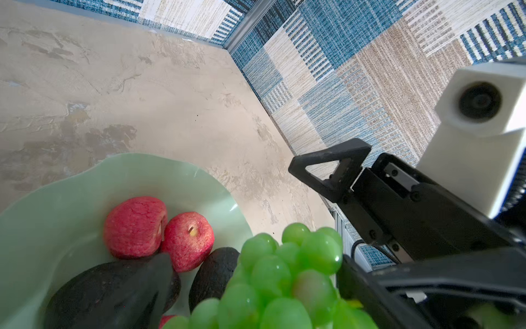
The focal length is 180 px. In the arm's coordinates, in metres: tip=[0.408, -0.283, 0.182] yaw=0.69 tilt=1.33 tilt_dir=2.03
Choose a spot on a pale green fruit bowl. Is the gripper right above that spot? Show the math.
Pale green fruit bowl: pixel (52, 244)
Going straight down, the gripper lands at: (245, 267)
Offset right in the image ≈ -0.083 m
Offset up in the image ≈ 0.027 m
Image right, in the arm's axes = (cos(yaw), sin(yaw)) = (cos(0.69), sin(0.69)) = (0.771, 0.637)
Image up, in the arm's axes = (-sin(yaw), cos(yaw)) = (-0.637, 0.771)
Move = offset right · image right + offset up · image up = -0.083 · (0.771, 0.637) + 0.027 · (-0.637, 0.771) = (-0.081, -0.032) m
Target = tip + move = (0.408, -0.283) + (-0.081, -0.032) = (0.327, -0.315) m
Length of the move = √((-0.081)² + (-0.032)²) = 0.087 m
Lined up (within 0.02 m)? 0.087 ≥ 0.02, so no
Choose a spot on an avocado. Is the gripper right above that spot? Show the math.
Avocado: pixel (218, 266)
Going straight down, the gripper lands at: (245, 267)
Offset right in the image ≈ 0.046 m (measured parallel to the ground, though from here the point appears left of the landing spot)
Offset up in the image ≈ 0.029 m
Image right, in the arm's axes = (cos(yaw), sin(yaw)) = (cos(0.69), sin(0.69)) = (0.771, 0.637)
Image up, in the arm's axes = (-sin(yaw), cos(yaw)) = (-0.637, 0.771)
Move = offset right · image right + offset up · image up = 0.046 · (0.771, 0.637) + 0.029 · (-0.637, 0.771) = (0.017, 0.052) m
Target = tip + move = (0.408, -0.283) + (0.017, 0.052) = (0.425, -0.231) m
Length of the move = √(0.017² + 0.052²) = 0.055 m
Lined up (within 0.02 m)? 0.055 ≥ 0.02, so no
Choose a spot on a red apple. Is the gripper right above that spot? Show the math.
Red apple: pixel (189, 233)
Going straight down, the gripper lands at: (245, 267)
Offset right in the image ≈ 0.015 m (measured parallel to the ground, though from here the point appears left of the landing spot)
Offset up in the image ≈ 0.055 m
Image right, in the arm's axes = (cos(yaw), sin(yaw)) = (cos(0.69), sin(0.69)) = (0.771, 0.637)
Image up, in the arm's axes = (-sin(yaw), cos(yaw)) = (-0.637, 0.771)
Move = offset right · image right + offset up · image up = 0.015 · (0.771, 0.637) + 0.055 · (-0.637, 0.771) = (-0.023, 0.052) m
Target = tip + move = (0.408, -0.283) + (-0.023, 0.052) = (0.385, -0.231) m
Length of the move = √((-0.023)² + 0.052²) = 0.057 m
Lined up (within 0.02 m)? 0.057 ≥ 0.02, so no
